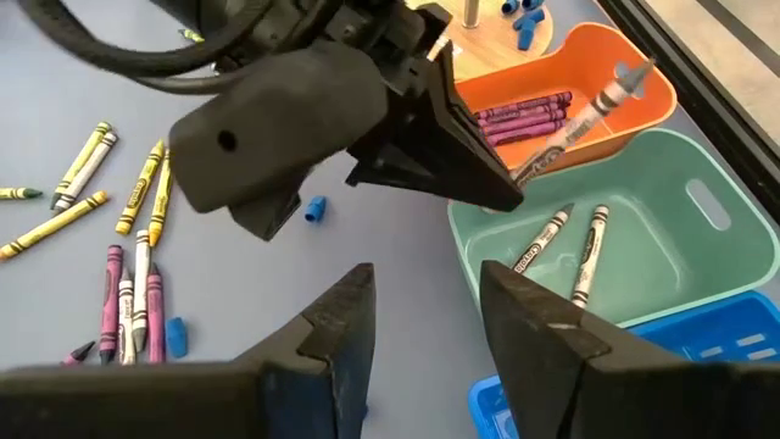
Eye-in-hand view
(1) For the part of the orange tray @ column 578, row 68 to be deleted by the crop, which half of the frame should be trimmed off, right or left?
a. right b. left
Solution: a.
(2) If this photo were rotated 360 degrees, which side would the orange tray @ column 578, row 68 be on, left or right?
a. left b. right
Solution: b.
